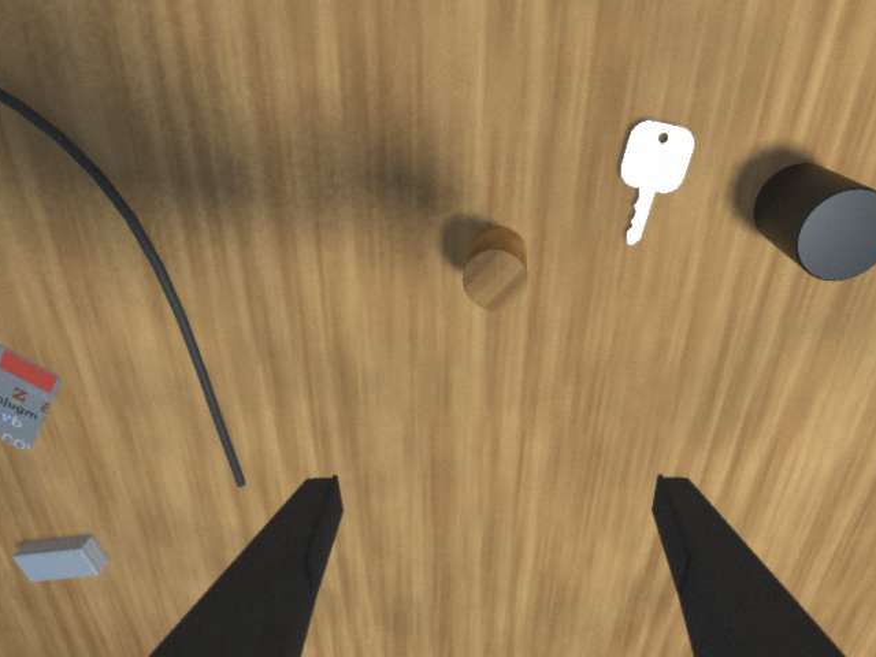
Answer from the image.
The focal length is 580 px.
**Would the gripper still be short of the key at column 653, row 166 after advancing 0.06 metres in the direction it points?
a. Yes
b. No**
a. Yes

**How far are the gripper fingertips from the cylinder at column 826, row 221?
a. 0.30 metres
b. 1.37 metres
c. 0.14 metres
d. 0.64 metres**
c. 0.14 metres

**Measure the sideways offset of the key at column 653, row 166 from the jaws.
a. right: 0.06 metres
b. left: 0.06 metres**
a. right: 0.06 metres

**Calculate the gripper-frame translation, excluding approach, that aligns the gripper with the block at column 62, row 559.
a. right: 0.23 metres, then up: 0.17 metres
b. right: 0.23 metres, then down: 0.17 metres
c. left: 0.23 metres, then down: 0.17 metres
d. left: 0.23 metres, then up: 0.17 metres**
c. left: 0.23 metres, then down: 0.17 metres

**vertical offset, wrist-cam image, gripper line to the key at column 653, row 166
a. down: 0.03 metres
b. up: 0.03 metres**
b. up: 0.03 metres

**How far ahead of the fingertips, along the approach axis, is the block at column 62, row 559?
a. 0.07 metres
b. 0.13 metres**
b. 0.13 metres

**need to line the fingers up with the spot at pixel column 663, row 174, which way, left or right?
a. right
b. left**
a. right

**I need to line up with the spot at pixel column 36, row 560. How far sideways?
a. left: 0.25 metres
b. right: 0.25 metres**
a. left: 0.25 metres

